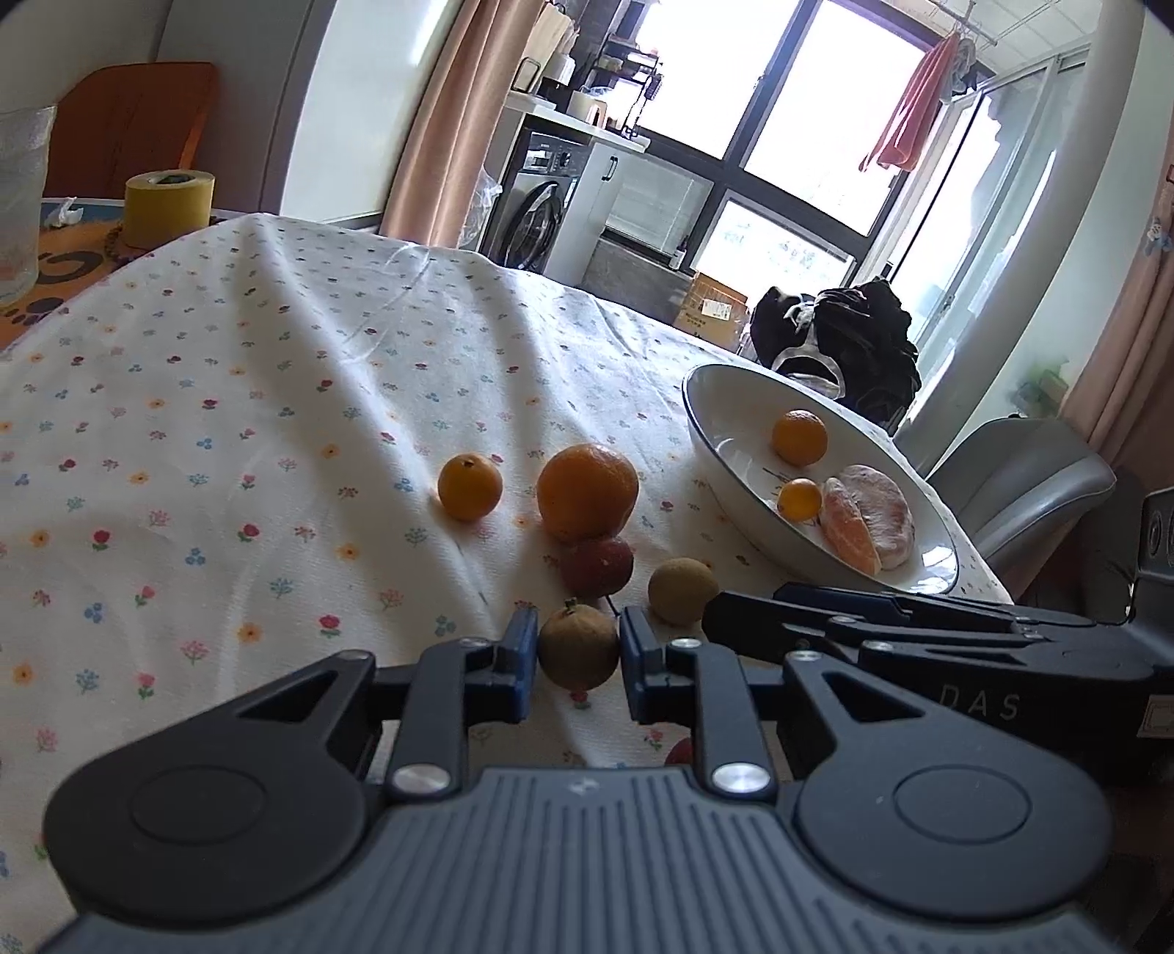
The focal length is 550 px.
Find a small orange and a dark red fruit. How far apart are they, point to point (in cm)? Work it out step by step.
Small orange: at (470, 486), depth ≈ 20.0 cm
Dark red fruit: at (596, 566), depth ≈ 18.9 cm
Gap across the image ≈ 5.4 cm
Depth gap = 20.0 - 18.9 = 1.1 cm
Total distance = sqrt(gap across the image^2 + depth gap^2) = sqrt(5.4^2 + 1.1^2) = 5.5 cm
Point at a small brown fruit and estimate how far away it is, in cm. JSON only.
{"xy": [578, 652], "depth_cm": 12.8}
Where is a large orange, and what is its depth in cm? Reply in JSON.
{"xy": [588, 490], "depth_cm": 20.0}
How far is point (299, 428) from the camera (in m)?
0.206
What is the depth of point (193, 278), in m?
0.260
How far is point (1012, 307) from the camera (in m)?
0.940
